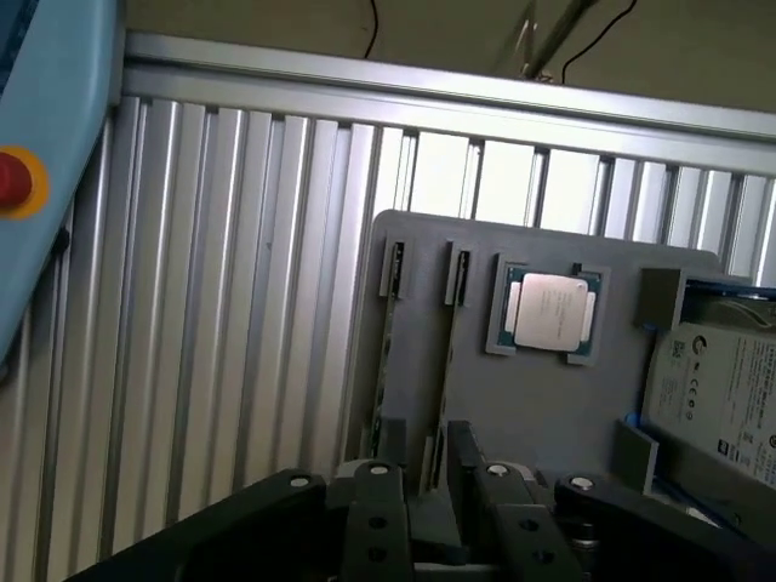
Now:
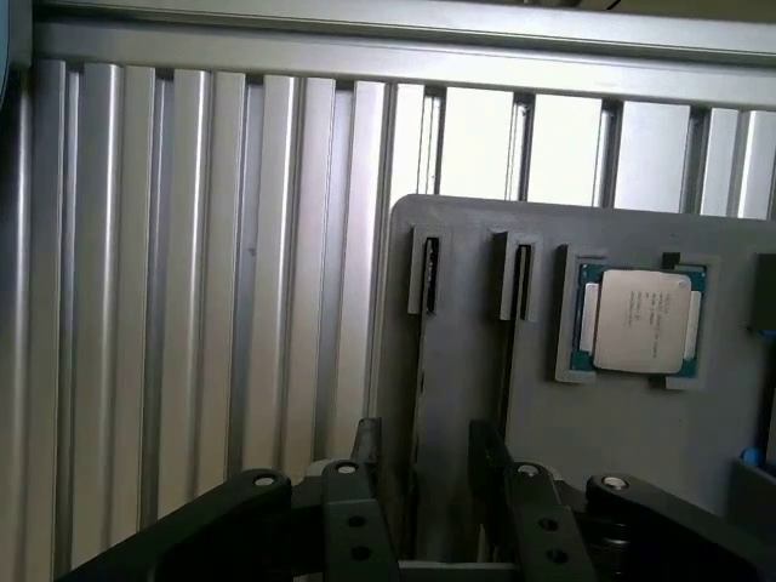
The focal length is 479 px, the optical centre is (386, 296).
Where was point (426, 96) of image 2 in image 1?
[404, 136]
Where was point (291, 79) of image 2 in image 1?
[305, 119]
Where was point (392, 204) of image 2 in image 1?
[374, 217]
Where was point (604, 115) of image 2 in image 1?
[538, 157]
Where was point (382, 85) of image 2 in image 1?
[372, 127]
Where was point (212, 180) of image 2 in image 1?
[242, 191]
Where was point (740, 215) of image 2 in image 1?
[634, 238]
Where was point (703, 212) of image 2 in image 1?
[607, 234]
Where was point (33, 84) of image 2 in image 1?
[115, 113]
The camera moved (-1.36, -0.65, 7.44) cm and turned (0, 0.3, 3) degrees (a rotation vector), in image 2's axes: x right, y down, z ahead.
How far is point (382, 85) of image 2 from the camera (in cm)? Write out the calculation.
Match in image 1: (372, 127)
Lens distortion: small
Without the rotation = (372, 127) rotated by (0, -0.3, -3) degrees = (361, 128)
Disparity in y = 128 − 85 = 43 px
Pixels from centre = 128 − 296 = -168 px
Depth = (focal length × move down − pixels from centre × move ahead) ÷ disparity = (479 × (-0.65) − (-168) × 7.44) ÷ 43 = (-311.35 − (-1249.92)) ÷ 43 = 938.57 ÷ 43 = 21.8 cm
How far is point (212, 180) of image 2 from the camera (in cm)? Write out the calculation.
Match in image 1: (242, 191)
Lens distortion: small
Without the rotation = (242, 191) rotated by (0, -0.3, -3) degrees = (234, 199)
Disparity in x = 234 − 212 = 22 px
Pixels from centre = 234 − 386 = -152 px
Depth = (focal length × move right − pixels from centre × move ahead) ÷ disparity = (479 × (-1.36) − (-152) × 7.44) ÷ 22 = (-651.44 − (-1130.88)) ÷ 22 = 479.44 ÷ 22 = 21.8 cm
